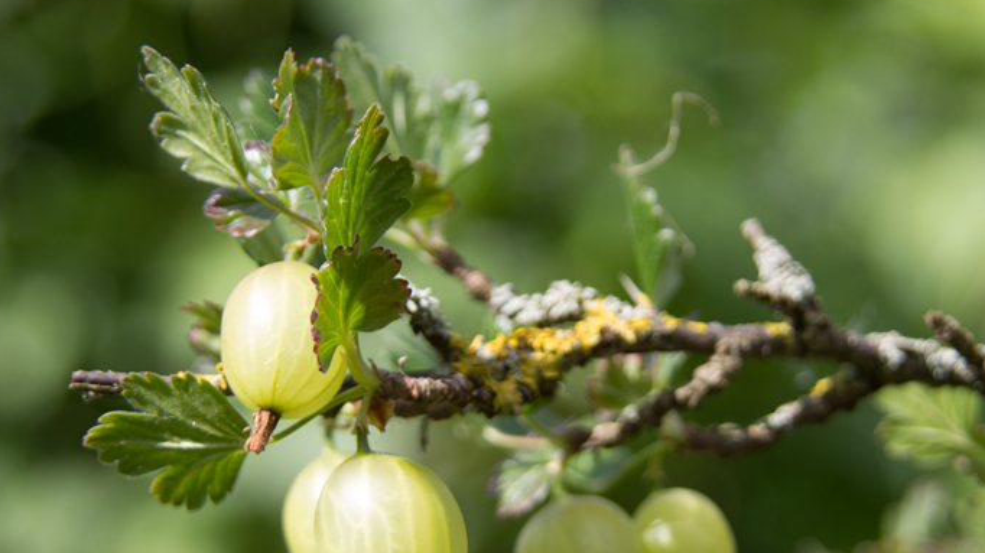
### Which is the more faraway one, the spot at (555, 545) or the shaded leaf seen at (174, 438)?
the spot at (555, 545)

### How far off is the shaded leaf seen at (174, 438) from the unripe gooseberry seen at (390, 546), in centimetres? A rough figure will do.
3 centimetres

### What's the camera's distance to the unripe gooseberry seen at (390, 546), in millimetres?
114 millimetres

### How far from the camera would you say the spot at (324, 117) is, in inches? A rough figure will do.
5 inches

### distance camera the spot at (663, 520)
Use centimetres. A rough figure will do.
15 centimetres

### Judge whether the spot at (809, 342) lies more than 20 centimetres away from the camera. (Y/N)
N

